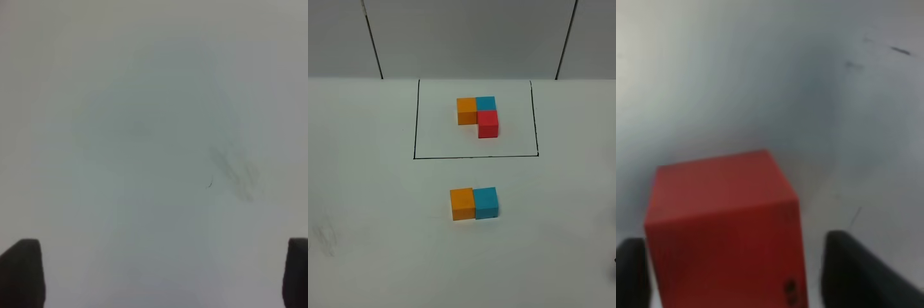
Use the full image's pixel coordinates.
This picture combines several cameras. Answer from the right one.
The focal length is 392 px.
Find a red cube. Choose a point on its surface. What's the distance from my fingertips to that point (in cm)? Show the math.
Where the fingertips would meet: pixel (726, 253), depth ≈ 12.0 cm
Red cube: pixel (724, 222), depth ≈ 9.9 cm
Ahead = object depth - fingertip depth = 9.9 - 12.0 = -2.1 cm
Right of the fingertips ≈ -0.1 cm
Down from the fingertips ≈ -1.3 cm
Straight-line distance = √(ahead² + right² + down²) = √((-2.1)² + (-0.1)² + (-1.3)²) = 2.5 cm
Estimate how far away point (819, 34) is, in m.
0.125
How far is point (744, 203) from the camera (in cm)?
10.1
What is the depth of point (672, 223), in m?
0.098
